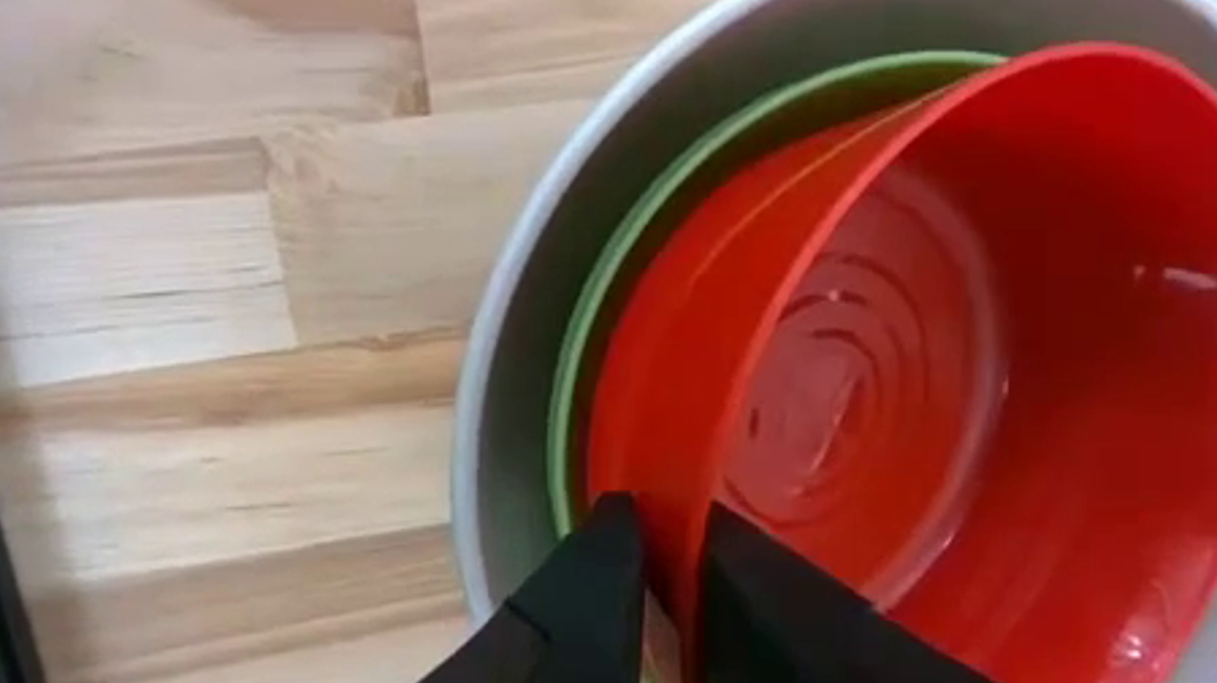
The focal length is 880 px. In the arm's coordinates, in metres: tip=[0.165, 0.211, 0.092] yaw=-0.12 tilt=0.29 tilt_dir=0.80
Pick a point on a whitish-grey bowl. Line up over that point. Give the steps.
Whitish-grey bowl: at (847, 6)
Where the gripper would land: (553, 412)
Error right in the image ≈ 0.035 m
Error up in the image ≈ 0.072 m
Image right, in the arm's axes = (cos(yaw), sin(yaw)) = (cos(-0.12), sin(-0.12)) = (0.993, -0.120)
Image up, in the arm's axes = (-sin(yaw), cos(yaw)) = (0.120, 0.993)
Move = error right · image right + error up · image up = 0.035 · (0.993, -0.120) + 0.072 · (0.120, 0.993) = (0.043, 0.067) m
Target = tip + move = (0.165, 0.211) + (0.043, 0.067) = (0.208, 0.278) m
Distance to move = √(0.043² + 0.067²) = 0.080 m
Lined up to begin with (within 0.02 m)? 0.080 ≥ 0.02, so no
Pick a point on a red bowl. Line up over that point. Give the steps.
Red bowl: at (982, 372)
Where the gripper would land: (553, 412)
Error right in the image ≈ 0.068 m
Error up in the image ≈ 0.014 m
Image right, in the arm's axes = (cos(yaw), sin(yaw)) = (cos(-0.12), sin(-0.12)) = (0.993, -0.120)
Image up, in the arm's axes = (-sin(yaw), cos(yaw)) = (0.120, 0.993)
Move = error right · image right + error up · image up = 0.068 · (0.993, -0.120) + 0.014 · (0.120, 0.993) = (0.069, 0.006) m
Target = tip + move = (0.165, 0.211) + (0.069, 0.006) = (0.234, 0.217) m
Distance to move = √(0.069² + 0.006²) = 0.069 m
Lined up to begin with (within 0.02 m)? 0.069 ≥ 0.02, so no
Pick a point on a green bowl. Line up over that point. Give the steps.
Green bowl: at (578, 367)
Where the gripper would land: (553, 412)
Error right in the image ≈ -0.007 m, ignoring height (the point only appears right of the landing spot because of the viewpoint)
Error up in the image ≈ 0.018 m
Image right, in the arm's axes = (cos(yaw), sin(yaw)) = (cos(-0.12), sin(-0.12)) = (0.993, -0.120)
Image up, in the arm's axes = (-sin(yaw), cos(yaw)) = (0.120, 0.993)
Move = error right · image right + error up · image up = -0.007 · (0.993, -0.120) + 0.018 · (0.120, 0.993) = (-0.005, 0.019) m
Target = tip + move = (0.165, 0.211) + (-0.005, 0.019) = (0.160, 0.230) m
Distance to move = √((-0.005)² + 0.019²) = 0.01965 m
Lined up to begin with (within 0.02 m)? 0.01965 < 0.02, so yes
